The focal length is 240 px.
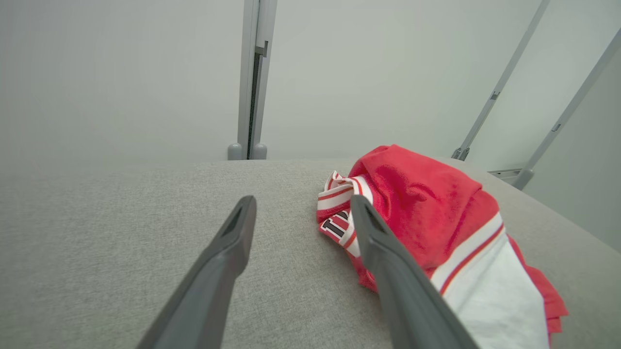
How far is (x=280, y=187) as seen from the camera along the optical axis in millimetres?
300

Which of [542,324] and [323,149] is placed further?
[323,149]

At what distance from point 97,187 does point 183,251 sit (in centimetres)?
13.3

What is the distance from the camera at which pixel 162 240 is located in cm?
19.7

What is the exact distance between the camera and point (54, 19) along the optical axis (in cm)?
39.2

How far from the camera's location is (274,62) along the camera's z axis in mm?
593

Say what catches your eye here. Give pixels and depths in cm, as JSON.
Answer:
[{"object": "garment", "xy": [427, 228], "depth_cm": 17.2}]

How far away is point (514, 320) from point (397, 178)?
132mm

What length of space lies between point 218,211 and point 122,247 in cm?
8.2

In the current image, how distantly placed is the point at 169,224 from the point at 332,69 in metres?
0.605

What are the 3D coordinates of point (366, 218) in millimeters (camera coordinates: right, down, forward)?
(21, 13, 90)

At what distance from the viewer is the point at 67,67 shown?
1.445 feet

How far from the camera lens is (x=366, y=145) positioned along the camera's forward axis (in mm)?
873

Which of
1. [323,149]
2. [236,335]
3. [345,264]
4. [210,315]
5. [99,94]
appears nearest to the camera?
[210,315]

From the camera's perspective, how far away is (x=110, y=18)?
16.72 inches

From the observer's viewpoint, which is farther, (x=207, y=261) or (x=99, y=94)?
(x=99, y=94)

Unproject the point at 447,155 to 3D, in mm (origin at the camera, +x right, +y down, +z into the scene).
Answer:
(641, -142, 1113)

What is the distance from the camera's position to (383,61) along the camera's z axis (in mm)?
704
